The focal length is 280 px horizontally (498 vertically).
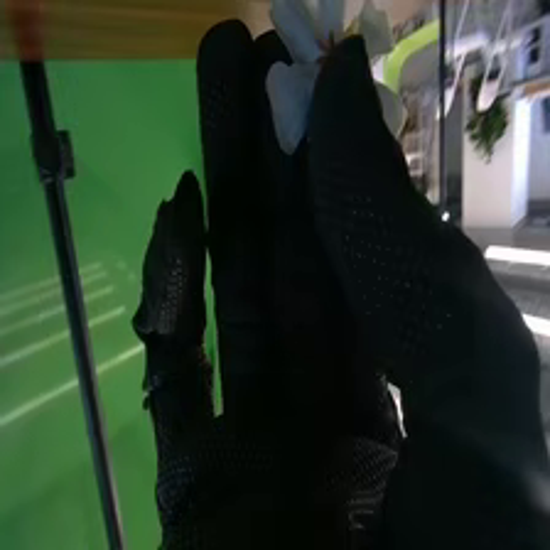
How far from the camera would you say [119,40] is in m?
0.30

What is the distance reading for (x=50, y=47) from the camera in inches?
11.07

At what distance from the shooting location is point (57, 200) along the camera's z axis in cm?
31.6

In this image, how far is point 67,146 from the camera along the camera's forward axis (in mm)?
319

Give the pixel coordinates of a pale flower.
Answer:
(290,104)

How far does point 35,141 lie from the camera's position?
30.2 centimetres

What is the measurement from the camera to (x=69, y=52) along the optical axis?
0.30m

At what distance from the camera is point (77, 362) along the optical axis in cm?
33.9
